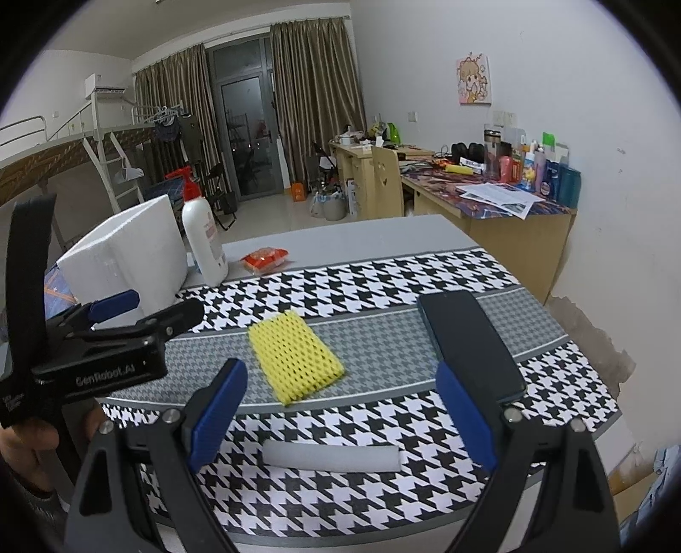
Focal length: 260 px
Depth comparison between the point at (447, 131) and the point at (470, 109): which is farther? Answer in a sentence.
Depth comparison of the point at (447, 131) and the point at (470, 109): the farther is the point at (447, 131).
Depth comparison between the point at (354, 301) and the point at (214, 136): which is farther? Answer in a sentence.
Depth comparison of the point at (354, 301) and the point at (214, 136): the farther is the point at (214, 136).
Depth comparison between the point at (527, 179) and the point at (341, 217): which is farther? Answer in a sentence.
Depth comparison of the point at (527, 179) and the point at (341, 217): the farther is the point at (341, 217).
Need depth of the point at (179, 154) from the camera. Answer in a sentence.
The range from the camera to the point at (179, 154) is 291 centimeters.
